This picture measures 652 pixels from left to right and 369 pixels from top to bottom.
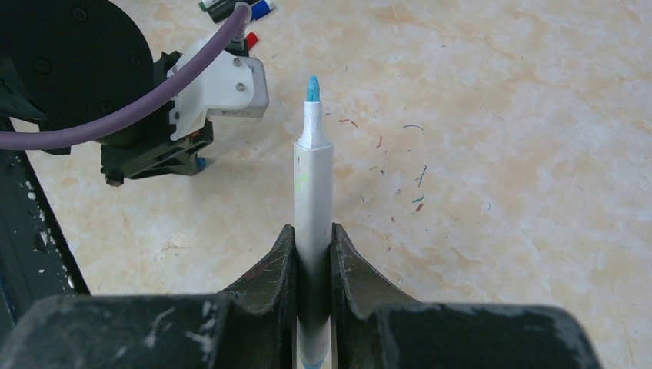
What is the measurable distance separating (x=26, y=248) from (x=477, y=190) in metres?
0.476

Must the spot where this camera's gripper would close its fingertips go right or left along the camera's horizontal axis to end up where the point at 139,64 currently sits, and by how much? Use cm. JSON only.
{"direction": "left", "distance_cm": 8.8}

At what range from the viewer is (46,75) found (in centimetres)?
13.1

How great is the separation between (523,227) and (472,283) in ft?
0.227

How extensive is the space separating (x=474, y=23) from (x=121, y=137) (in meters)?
0.377

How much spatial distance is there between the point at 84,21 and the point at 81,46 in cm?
1.1

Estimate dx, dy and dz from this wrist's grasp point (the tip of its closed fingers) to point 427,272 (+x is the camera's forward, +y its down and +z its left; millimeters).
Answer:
(145, 56, -94)

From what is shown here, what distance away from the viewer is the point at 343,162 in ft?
1.119

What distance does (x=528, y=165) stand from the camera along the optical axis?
313 millimetres

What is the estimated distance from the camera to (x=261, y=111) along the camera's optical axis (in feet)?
0.766

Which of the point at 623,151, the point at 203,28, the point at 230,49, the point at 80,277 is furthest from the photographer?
the point at 203,28

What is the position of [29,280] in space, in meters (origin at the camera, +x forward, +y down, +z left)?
(0.344, 0.098, 0.311)

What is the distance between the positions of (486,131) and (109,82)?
315 millimetres

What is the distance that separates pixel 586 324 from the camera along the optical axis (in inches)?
10.40

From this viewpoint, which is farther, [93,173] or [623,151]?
[93,173]

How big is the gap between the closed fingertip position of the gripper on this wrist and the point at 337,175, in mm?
192

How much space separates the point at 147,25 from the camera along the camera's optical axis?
0.450 m

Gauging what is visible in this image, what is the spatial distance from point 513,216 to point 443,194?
0.209 ft

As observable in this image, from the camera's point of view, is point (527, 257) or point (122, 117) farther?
point (527, 257)

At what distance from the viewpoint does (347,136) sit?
350mm

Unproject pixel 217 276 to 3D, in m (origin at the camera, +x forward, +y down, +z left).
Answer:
(0.320, 0.086, 0.104)

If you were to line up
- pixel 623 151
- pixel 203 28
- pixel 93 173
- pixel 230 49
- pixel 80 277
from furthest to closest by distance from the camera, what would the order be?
1. pixel 203 28
2. pixel 93 173
3. pixel 80 277
4. pixel 623 151
5. pixel 230 49

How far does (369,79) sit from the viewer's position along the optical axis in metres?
0.370

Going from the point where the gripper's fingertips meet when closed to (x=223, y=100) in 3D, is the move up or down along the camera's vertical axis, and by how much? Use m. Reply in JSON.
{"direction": "up", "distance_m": 0.077}

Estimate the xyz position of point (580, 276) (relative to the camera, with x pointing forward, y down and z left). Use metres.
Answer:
(0.276, 0.075, -0.214)

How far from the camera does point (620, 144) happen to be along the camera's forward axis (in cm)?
30.8

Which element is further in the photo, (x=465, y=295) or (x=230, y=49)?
(x=465, y=295)
